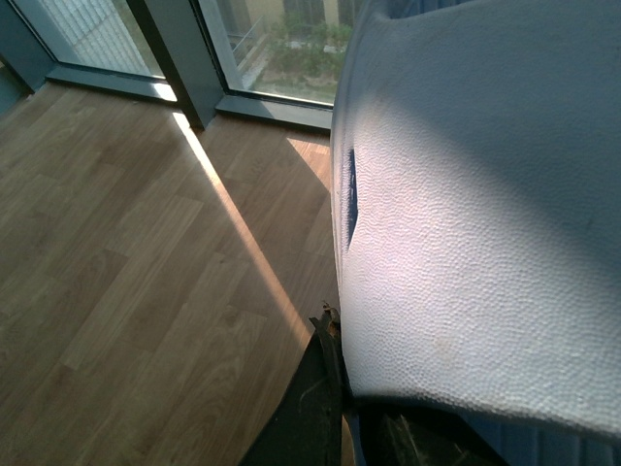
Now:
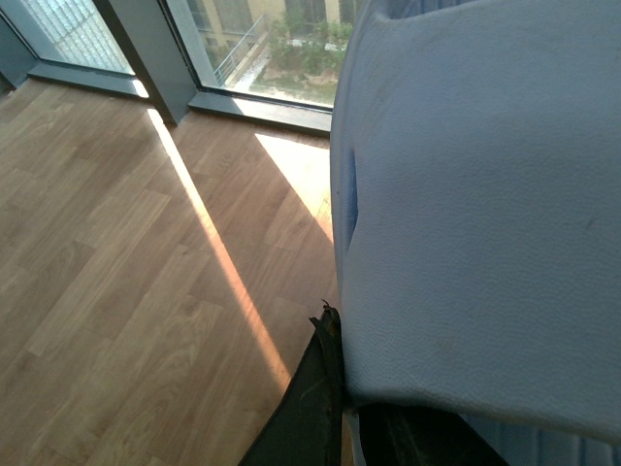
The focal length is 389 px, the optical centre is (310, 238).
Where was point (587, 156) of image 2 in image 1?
moved
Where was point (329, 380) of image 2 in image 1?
on the gripper
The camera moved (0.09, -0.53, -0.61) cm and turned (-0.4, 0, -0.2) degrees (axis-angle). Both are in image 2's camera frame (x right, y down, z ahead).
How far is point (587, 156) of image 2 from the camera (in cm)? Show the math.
Same point in image 1: it moved, so can't triangulate
Depth ≈ 6.2 cm
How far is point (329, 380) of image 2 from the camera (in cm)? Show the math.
Same point in image 1: it moves with the camera, so can't triangulate
Depth ≈ 6.9 cm
